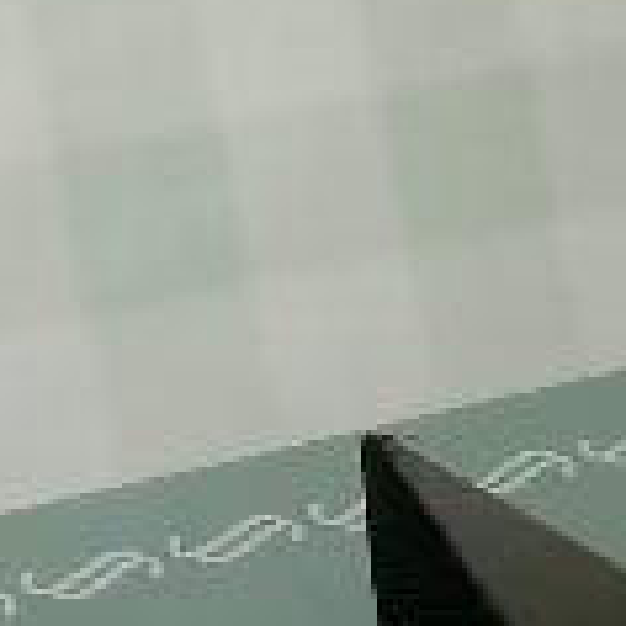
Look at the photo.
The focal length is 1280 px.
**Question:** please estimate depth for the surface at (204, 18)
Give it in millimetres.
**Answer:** 299

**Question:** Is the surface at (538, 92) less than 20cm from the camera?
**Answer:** No.

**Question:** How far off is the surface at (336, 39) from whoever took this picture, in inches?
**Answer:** 12.1

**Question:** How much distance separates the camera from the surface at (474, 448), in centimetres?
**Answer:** 31.7

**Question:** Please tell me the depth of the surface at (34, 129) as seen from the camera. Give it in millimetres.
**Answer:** 288

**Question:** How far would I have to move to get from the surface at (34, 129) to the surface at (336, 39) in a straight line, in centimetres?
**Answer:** 7.6

